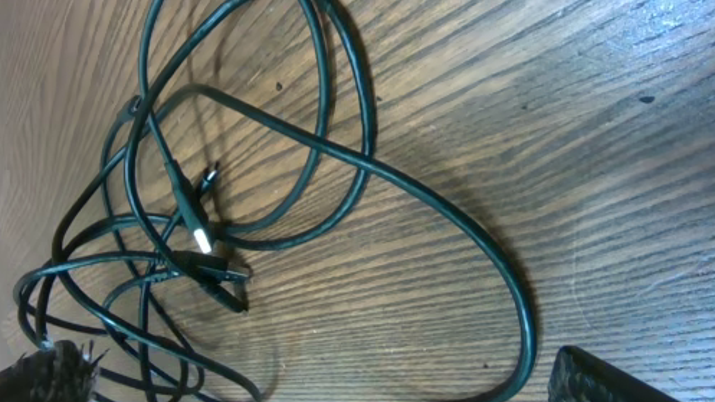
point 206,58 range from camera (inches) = 8.6
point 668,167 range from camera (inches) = 4.9
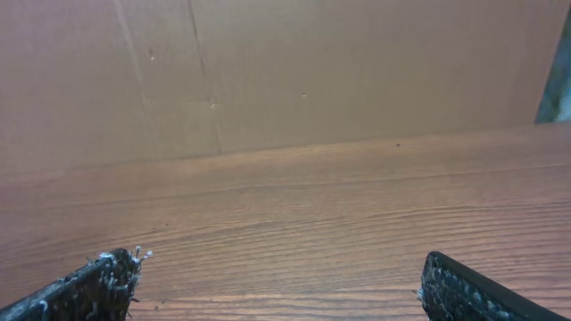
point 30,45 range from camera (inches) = 22.5
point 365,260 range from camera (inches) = 12.9
